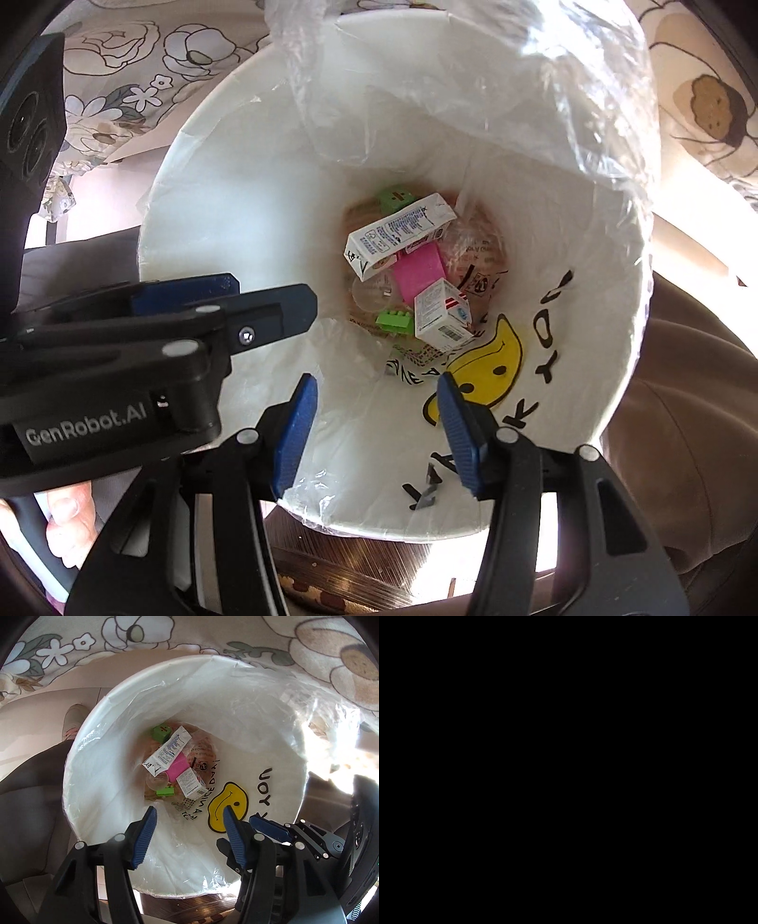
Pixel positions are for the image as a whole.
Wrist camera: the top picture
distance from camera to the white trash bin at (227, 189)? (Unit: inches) 6.3 inches
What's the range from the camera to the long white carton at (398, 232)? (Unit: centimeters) 29.3 centimeters
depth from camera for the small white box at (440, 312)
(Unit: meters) 0.269 meters
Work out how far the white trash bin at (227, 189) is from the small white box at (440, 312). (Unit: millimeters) 208 millimeters
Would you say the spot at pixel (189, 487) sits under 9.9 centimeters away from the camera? yes
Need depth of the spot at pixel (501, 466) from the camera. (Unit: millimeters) 70 millimeters
